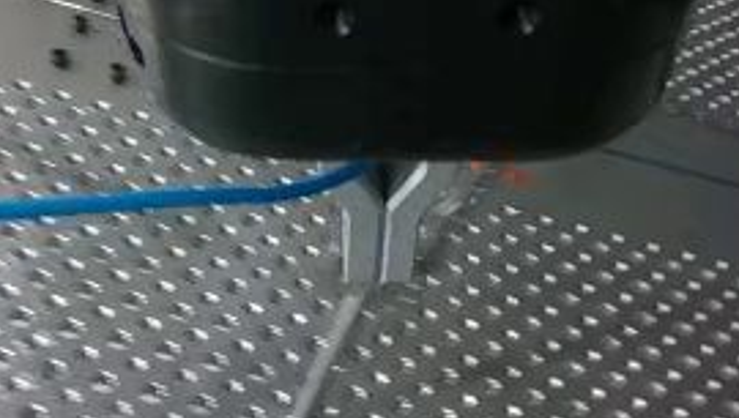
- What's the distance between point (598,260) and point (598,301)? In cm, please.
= 2.8
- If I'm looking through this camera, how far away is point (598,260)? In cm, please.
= 44.3
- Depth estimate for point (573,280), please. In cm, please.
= 42.9
